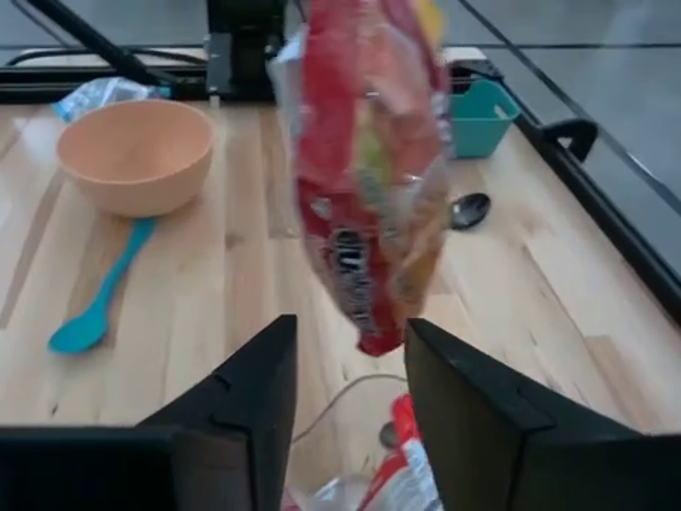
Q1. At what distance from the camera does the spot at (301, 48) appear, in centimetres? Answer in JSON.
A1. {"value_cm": 10.4}

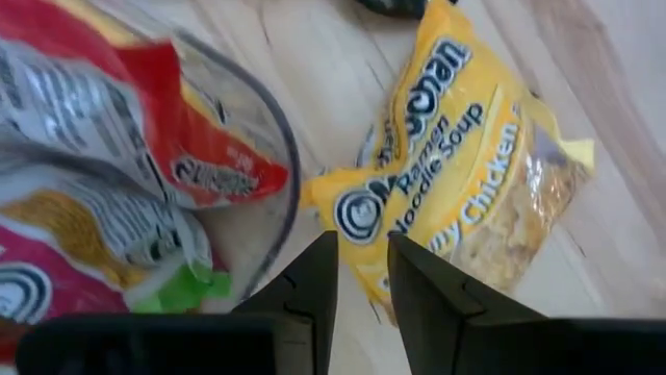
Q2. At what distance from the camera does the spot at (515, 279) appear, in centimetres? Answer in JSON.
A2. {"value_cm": 14.8}

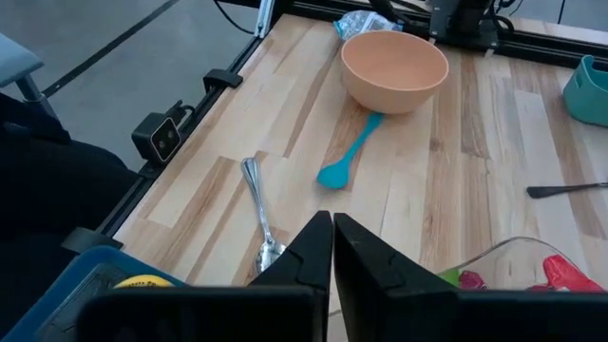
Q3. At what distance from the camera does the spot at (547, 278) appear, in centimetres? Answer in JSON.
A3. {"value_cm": 20.8}

